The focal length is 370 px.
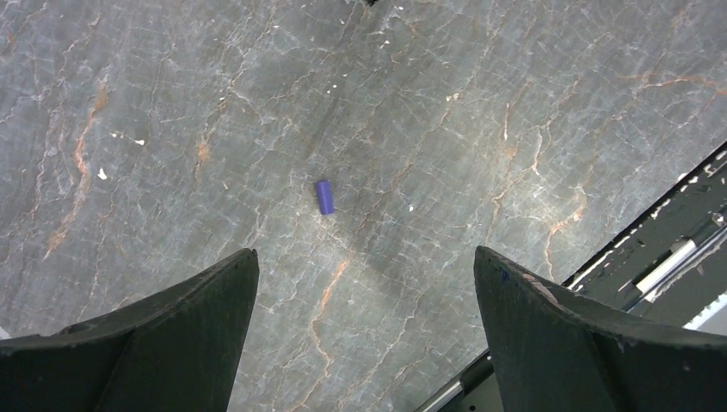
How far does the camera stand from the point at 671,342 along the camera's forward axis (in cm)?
5.2

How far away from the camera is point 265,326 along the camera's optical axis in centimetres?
36.5

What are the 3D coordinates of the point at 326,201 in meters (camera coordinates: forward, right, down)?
(0.341, -0.039, -0.005)

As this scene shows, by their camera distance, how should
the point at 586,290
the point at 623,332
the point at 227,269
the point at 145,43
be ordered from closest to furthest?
the point at 623,332
the point at 227,269
the point at 145,43
the point at 586,290

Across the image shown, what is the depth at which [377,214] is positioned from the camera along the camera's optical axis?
35.2 centimetres

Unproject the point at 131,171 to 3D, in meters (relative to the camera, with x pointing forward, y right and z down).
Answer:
(0.340, -0.220, -0.033)

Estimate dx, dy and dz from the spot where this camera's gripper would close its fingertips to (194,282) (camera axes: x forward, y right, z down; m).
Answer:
(-0.046, -0.047, 0.003)

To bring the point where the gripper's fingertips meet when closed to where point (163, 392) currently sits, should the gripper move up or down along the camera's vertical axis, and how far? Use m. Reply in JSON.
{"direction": "down", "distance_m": 0.021}

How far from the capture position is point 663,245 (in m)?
0.365

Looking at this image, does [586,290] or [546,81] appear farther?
[586,290]

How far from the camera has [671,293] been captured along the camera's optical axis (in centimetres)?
36.9

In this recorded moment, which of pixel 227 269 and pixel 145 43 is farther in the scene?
pixel 145 43

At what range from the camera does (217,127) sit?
13.25 inches

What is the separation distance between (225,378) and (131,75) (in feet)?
1.054

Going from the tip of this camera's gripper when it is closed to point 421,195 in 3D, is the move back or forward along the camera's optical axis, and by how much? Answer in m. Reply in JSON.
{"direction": "forward", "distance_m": 0.202}

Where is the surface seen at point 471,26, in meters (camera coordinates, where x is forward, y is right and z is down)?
(0.331, 0.091, -0.162)

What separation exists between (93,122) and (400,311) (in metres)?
0.336

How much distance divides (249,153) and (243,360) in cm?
20.6

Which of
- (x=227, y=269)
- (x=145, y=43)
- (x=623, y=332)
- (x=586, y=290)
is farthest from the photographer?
(x=586, y=290)

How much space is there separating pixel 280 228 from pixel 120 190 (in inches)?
5.99

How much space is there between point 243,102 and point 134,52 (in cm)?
10.4

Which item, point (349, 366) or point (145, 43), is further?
point (349, 366)

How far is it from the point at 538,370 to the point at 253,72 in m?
0.323

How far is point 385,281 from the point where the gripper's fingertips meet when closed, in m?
0.220

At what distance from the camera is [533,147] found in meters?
0.347

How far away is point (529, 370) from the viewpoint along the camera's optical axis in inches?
3.78

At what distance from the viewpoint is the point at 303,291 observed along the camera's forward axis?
361mm
